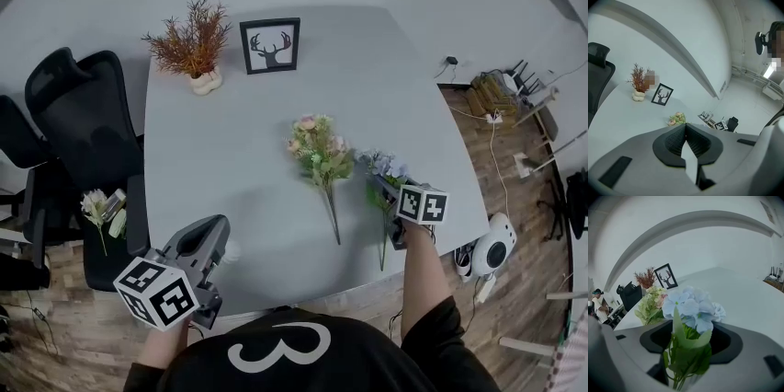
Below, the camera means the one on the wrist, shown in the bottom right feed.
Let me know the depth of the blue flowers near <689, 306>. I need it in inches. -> 3.0 inches
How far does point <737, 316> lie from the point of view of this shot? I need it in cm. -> 10.8 centimetres
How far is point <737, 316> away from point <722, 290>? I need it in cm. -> 14.1 centimetres
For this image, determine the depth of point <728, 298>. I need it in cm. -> 17.3 centimetres
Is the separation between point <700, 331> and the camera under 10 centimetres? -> yes
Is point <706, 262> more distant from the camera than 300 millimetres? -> yes
